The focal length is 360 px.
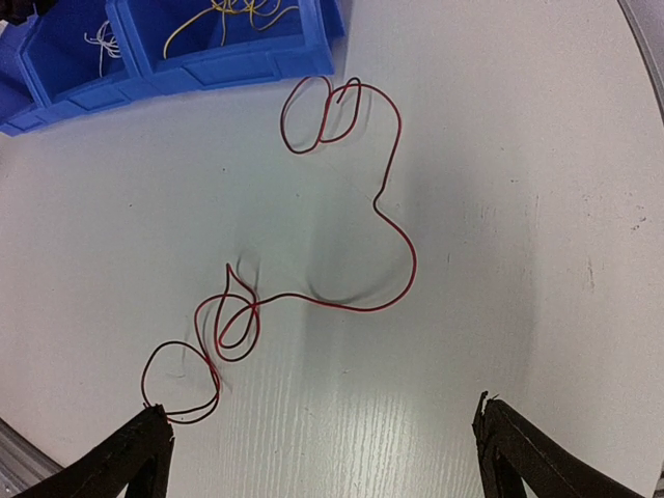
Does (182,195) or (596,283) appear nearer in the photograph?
(596,283)

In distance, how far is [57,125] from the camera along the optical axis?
0.348m

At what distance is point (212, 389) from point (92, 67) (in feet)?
1.222

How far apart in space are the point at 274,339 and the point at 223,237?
0.275 feet

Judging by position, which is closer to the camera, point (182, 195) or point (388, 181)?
point (388, 181)

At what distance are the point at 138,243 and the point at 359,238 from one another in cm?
18.5

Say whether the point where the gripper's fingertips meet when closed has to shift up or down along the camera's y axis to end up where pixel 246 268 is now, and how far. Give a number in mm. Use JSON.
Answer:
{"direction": "up", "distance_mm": 39}

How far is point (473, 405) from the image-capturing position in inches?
7.69

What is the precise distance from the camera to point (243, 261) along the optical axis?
0.814 feet

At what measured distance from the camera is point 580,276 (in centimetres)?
19.2

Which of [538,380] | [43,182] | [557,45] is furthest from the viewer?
[43,182]

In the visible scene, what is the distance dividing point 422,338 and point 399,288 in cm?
3.5

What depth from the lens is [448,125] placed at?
0.760 feet

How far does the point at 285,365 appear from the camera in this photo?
0.746 feet

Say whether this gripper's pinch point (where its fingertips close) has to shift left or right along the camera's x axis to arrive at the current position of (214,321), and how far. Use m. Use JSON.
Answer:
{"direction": "left", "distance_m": 0.079}

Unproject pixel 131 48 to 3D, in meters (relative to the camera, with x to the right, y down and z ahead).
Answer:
(-0.151, -0.157, 0.219)

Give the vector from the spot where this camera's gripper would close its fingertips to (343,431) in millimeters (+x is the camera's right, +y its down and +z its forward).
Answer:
(13, 65, 117)

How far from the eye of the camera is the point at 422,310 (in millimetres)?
214

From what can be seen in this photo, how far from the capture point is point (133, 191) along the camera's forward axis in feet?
0.941

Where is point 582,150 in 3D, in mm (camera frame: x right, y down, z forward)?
(186, -71, 204)

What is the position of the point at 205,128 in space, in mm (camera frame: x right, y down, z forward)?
(-101, -103, 279)

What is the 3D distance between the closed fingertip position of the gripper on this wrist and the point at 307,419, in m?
0.138

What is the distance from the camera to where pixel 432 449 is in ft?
0.641

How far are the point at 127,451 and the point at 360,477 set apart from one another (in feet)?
0.598

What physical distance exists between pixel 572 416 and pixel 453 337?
10.3 centimetres

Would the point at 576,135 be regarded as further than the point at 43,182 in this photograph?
No

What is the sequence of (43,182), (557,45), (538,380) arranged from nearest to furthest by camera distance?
1. (538,380)
2. (557,45)
3. (43,182)
